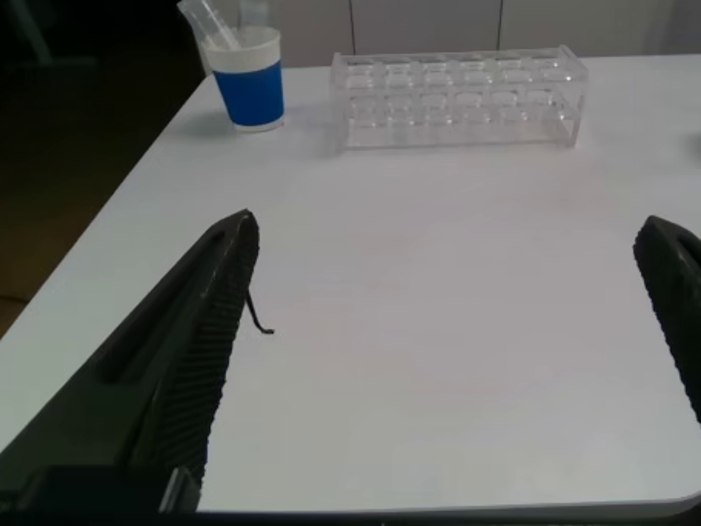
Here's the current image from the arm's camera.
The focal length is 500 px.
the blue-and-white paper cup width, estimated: 62 mm
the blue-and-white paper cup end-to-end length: 104 mm
